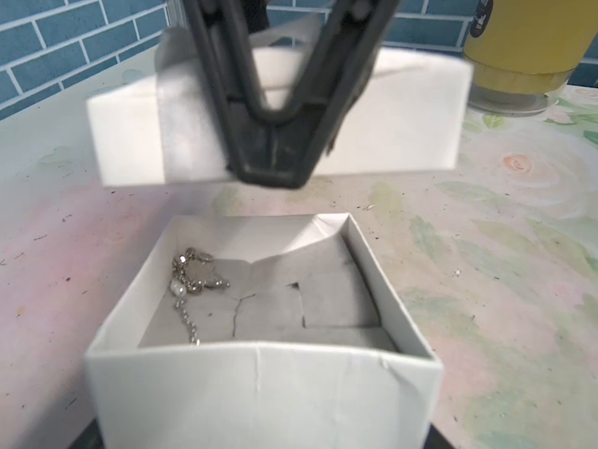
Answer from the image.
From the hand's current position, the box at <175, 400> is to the left.
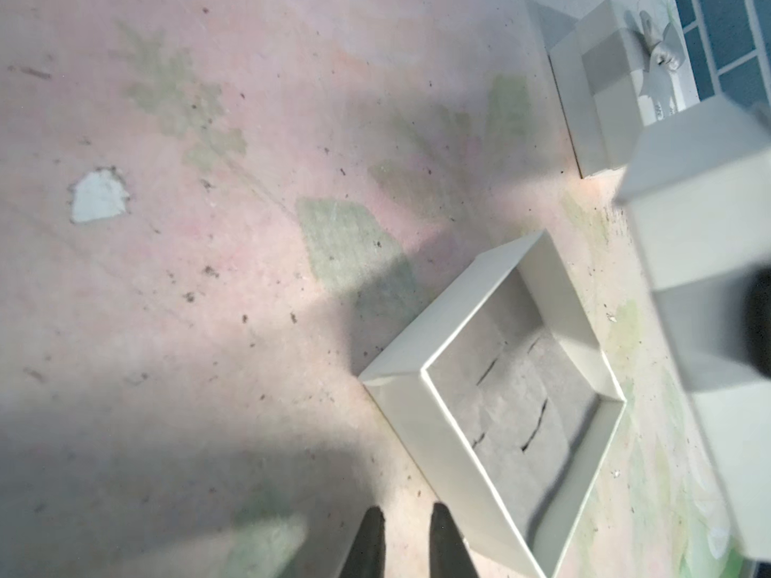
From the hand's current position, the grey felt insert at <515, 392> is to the right.
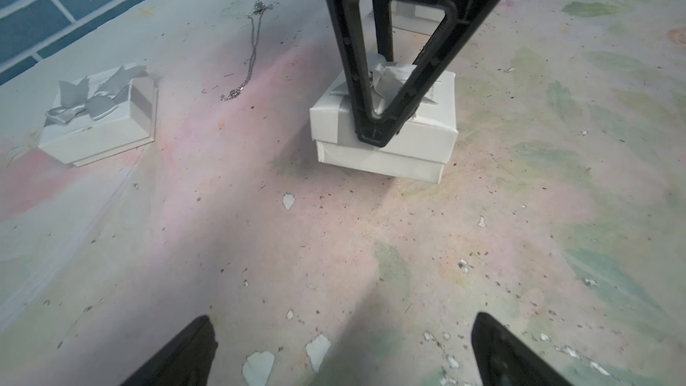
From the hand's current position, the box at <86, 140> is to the left.
